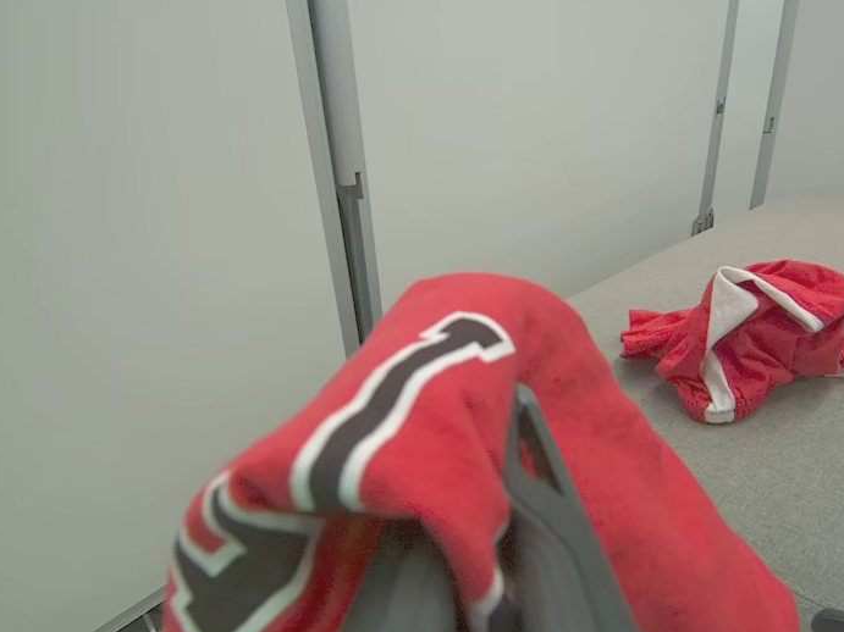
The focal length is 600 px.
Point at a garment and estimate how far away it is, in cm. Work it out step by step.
Pixel: (776, 322)
Edge pixels: (725, 266), (771, 389)
Size in the image = √((771 − 725)² + (389 − 266)²) = 131 px
Actual size ≈ 10.8 cm
Depth = focal length × actual size / size in the image = 600 × 10.8 / 131 = 49.5 cm
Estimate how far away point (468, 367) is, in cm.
7.9
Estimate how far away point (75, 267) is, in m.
0.56
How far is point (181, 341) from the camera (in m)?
0.66
